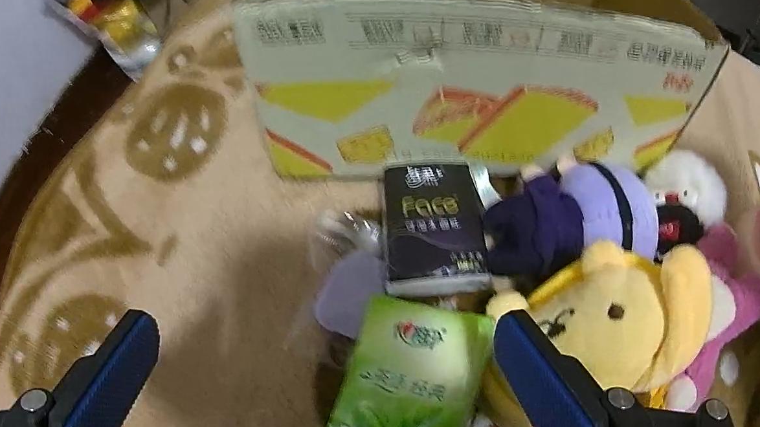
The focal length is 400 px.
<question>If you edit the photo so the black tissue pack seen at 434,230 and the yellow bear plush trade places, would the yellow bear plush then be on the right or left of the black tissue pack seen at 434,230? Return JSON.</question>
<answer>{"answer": "left"}</answer>
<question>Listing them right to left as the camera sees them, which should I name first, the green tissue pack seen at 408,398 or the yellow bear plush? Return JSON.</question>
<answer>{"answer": "the yellow bear plush"}</answer>
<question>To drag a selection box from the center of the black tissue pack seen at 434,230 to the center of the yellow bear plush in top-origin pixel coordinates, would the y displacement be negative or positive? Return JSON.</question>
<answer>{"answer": "positive"}</answer>
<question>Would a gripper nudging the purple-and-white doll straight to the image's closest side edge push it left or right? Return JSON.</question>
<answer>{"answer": "right"}</answer>
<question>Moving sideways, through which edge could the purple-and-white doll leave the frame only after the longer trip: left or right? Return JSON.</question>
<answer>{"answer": "left"}</answer>
